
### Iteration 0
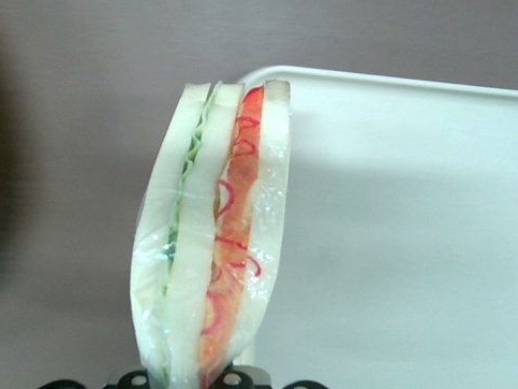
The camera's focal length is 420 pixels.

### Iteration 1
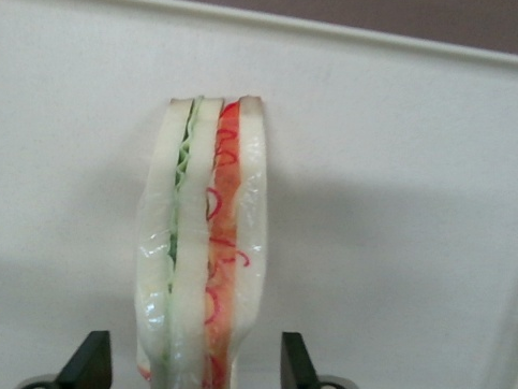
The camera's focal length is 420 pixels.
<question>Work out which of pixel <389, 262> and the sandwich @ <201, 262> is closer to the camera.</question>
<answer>the sandwich @ <201, 262></answer>
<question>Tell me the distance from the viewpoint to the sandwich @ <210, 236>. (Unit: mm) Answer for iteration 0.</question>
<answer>123 millimeters</answer>
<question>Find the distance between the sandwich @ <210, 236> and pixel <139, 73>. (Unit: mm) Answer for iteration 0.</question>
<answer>163 millimeters</answer>
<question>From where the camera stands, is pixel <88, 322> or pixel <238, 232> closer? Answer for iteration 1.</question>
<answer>pixel <238, 232></answer>
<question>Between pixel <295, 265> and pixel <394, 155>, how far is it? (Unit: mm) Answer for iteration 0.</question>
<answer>93 millimeters</answer>
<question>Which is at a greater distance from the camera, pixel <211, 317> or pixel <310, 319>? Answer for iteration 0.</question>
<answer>pixel <310, 319></answer>
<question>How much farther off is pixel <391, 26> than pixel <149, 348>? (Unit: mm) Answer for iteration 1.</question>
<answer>67 millimeters</answer>
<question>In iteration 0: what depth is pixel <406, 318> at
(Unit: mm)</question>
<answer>287 millimeters</answer>
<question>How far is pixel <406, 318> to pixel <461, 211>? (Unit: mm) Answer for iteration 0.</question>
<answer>80 millimeters</answer>
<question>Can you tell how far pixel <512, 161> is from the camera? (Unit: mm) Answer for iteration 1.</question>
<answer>230 millimeters</answer>
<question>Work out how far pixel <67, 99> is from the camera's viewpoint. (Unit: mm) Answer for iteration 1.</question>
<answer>204 millimeters</answer>
